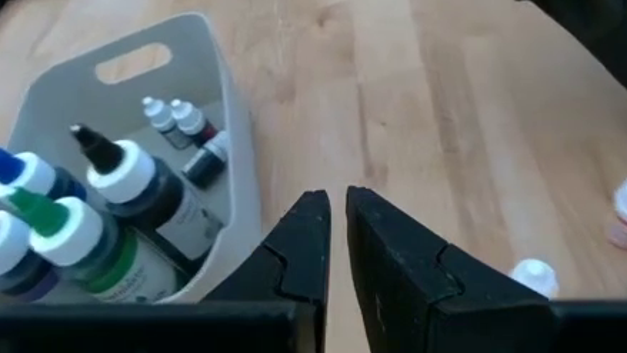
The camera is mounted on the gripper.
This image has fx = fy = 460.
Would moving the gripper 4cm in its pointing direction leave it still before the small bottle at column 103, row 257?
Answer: Yes.
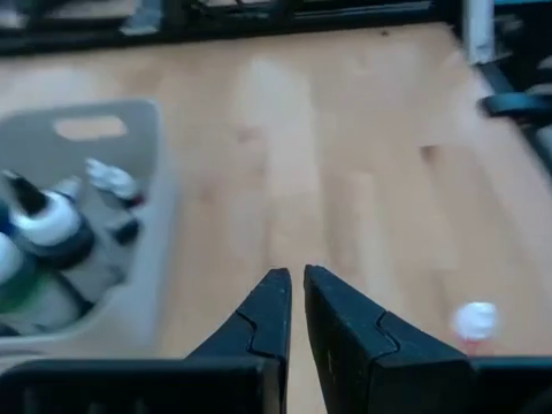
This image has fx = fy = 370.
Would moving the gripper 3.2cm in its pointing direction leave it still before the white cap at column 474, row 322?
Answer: Yes.
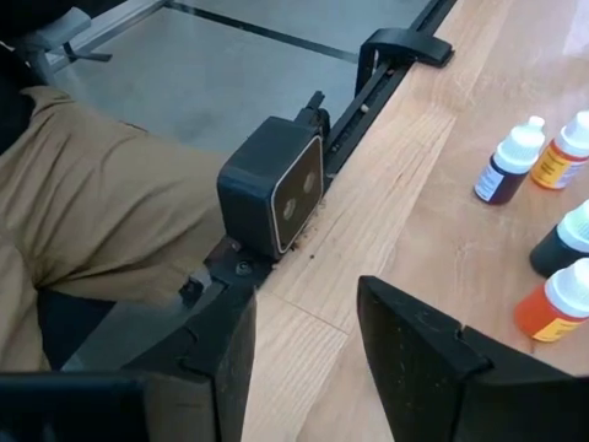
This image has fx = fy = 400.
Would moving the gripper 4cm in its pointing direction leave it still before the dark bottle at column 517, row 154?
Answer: Yes.
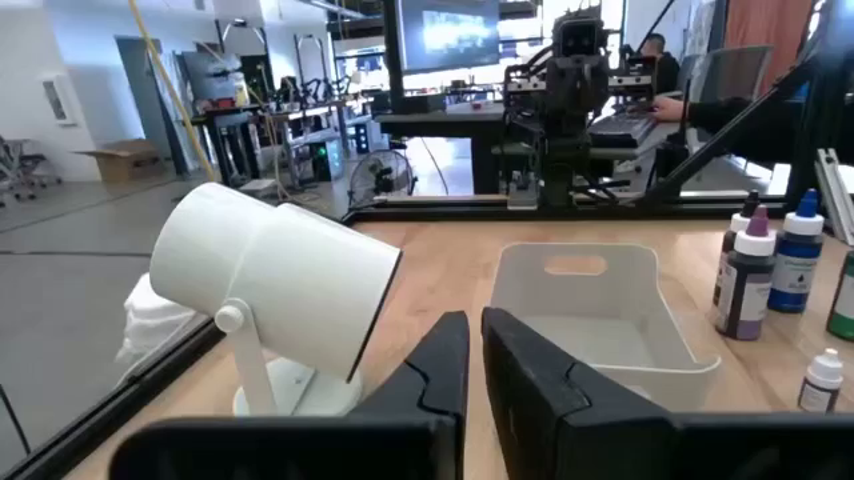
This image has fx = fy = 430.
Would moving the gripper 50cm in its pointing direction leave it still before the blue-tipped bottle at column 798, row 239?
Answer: No.
